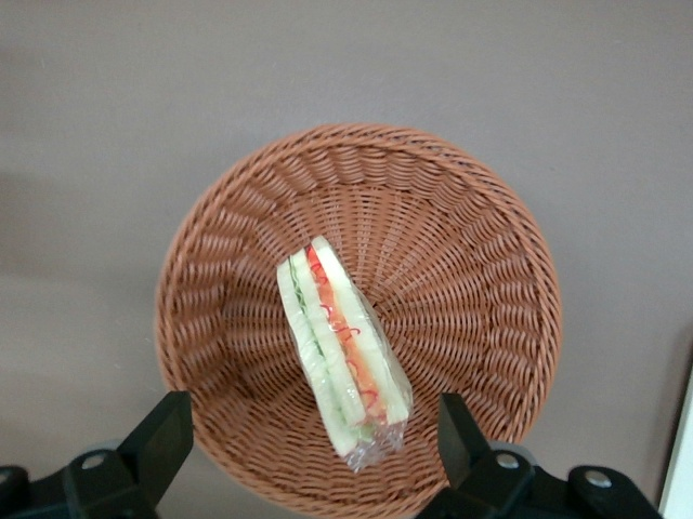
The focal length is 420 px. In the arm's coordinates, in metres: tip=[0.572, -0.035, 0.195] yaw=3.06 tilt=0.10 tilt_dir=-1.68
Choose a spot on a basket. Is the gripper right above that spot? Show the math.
Basket: pixel (466, 249)
Spot straight below the gripper: (328, 338)
Gap right in the image ≈ 0.108 m
Gap up in the image ≈ 0.052 m
Image right, in the arm's axes = (cos(yaw), sin(yaw)) = (cos(3.06), sin(3.06)) = (-0.997, 0.082)
Image up, in the arm's axes = (-sin(yaw), cos(yaw)) = (-0.082, -0.997)
Move = gap right × image right + gap up × image up = 0.108 × (-0.997, 0.082) + 0.052 × (-0.082, -0.997) = (-0.112, -0.043) m
Goal = tip + move = (0.572, -0.035) + (-0.112, -0.043) = (0.460, -0.078) m
Distance to move = √((-0.112)² + (-0.043)²) = 0.120 m
Lined up (within 0.02 m)? 0.120 ≥ 0.02, so no
